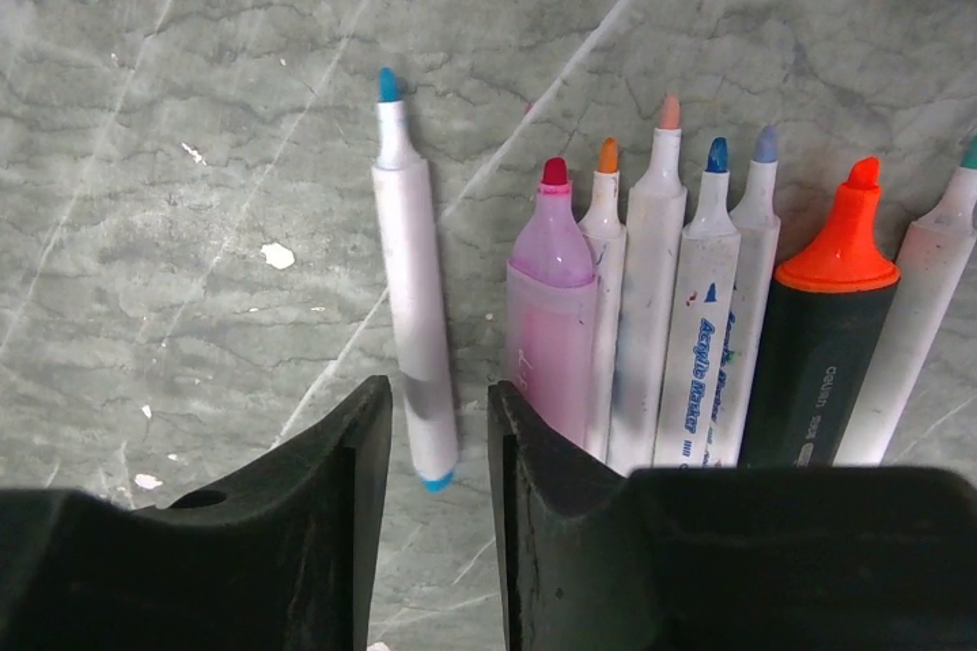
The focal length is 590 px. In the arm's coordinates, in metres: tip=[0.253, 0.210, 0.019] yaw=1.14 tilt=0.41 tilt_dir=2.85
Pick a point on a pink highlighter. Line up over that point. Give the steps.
Pink highlighter: pixel (551, 262)
Spot straight below the gripper: (443, 378)
Gap right in the image ≈ 0.025 m
Gap up in the image ≈ 0.038 m
Image right, in the arm's axes = (cos(yaw), sin(yaw)) = (cos(1.14), sin(1.14)) = (0.418, 0.909)
Image up, in the arm's axes = (-sin(yaw), cos(yaw)) = (-0.909, 0.418)
Move = gap right × image right + gap up × image up = 0.025 × (0.418, 0.909) + 0.038 × (-0.909, 0.418) = (-0.024, 0.039) m
New position = tip + move = (0.253, 0.210) + (-0.024, 0.039) = (0.229, 0.249) m
Length of the move = √((-0.024)² + 0.039²) = 0.046 m
Lined up before the move (within 0.02 m)? 0.046 ≥ 0.02, so no
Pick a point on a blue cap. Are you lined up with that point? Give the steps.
Blue cap: pixel (767, 142)
Spot straight below the gripper: (443, 378)
Gap right in the image ≈ 0.070 m
Gap up in the image ≈ 0.062 m
Image right, in the arm's axes = (cos(yaw), sin(yaw)) = (cos(1.14), sin(1.14)) = (0.418, 0.909)
Image up, in the arm's axes = (-sin(yaw), cos(yaw)) = (-0.909, 0.418)
Move = gap right × image right + gap up × image up = 0.070 × (0.418, 0.909) + 0.062 × (-0.909, 0.418) = (-0.027, 0.090) m
New position = tip + move = (0.253, 0.210) + (-0.027, 0.090) = (0.226, 0.300) m
Length of the move = √((-0.027)² + 0.090²) = 0.094 m
Lined up (within 0.02 m)? 0.094 ≥ 0.02, so no
